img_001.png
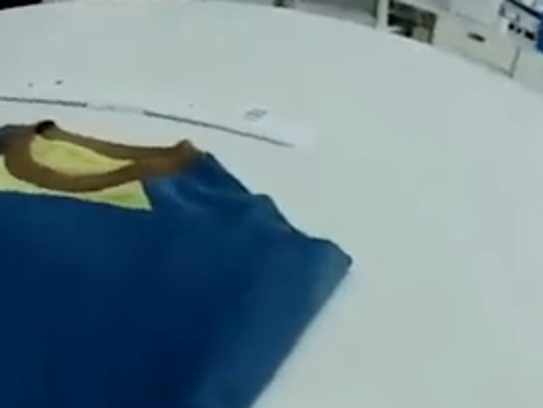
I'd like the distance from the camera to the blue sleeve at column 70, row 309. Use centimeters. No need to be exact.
approx. 15 cm
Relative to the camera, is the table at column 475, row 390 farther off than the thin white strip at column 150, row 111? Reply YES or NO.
NO
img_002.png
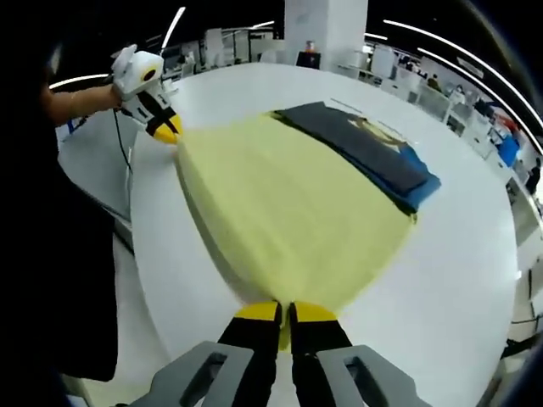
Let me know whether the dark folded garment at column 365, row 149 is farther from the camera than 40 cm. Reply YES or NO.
NO
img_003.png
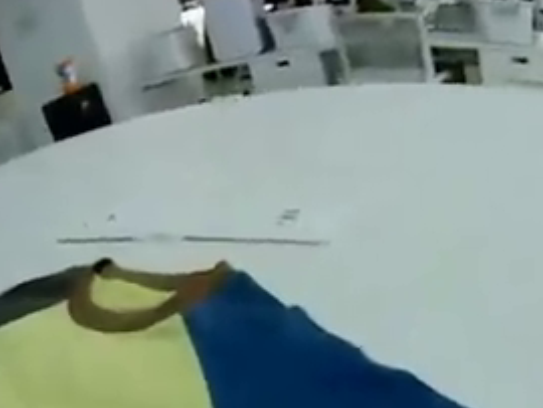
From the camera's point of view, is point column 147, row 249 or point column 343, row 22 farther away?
point column 343, row 22
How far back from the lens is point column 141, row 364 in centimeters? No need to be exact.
approx. 21 cm
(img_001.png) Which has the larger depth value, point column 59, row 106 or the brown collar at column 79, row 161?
point column 59, row 106
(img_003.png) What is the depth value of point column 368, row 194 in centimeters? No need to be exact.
approx. 35 cm
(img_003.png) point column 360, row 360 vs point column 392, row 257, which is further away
point column 392, row 257
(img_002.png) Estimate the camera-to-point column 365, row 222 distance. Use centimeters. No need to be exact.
approx. 18 cm
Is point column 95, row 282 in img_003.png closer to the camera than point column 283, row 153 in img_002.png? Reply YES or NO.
NO
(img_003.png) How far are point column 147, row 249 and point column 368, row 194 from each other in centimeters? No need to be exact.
approx. 19 cm
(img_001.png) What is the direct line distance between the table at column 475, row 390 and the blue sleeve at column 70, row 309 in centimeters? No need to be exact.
approx. 17 cm
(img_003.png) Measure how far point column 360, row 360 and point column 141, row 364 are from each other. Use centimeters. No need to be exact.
approx. 12 cm
